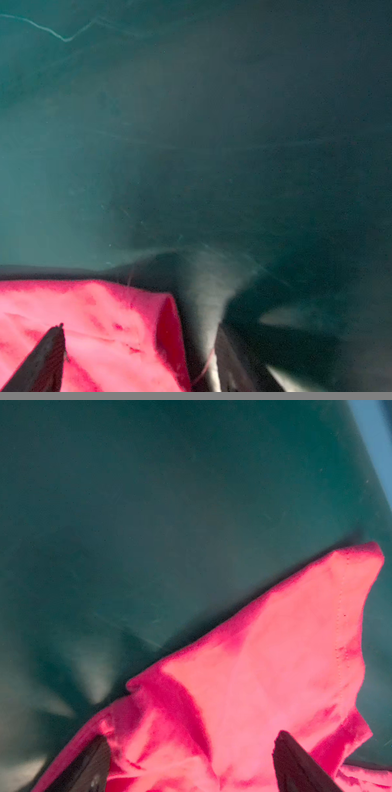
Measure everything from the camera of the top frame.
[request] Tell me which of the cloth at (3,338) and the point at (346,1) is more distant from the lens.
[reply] cloth at (3,338)
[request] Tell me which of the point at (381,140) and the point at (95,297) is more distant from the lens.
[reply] point at (95,297)
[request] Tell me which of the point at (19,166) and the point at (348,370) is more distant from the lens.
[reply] point at (19,166)
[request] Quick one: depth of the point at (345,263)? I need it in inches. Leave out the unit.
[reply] 3.4
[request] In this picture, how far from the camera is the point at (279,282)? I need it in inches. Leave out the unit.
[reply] 3.6
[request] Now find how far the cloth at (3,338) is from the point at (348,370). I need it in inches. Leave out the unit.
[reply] 6.4
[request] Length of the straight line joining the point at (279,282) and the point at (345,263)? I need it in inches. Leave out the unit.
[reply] 0.7
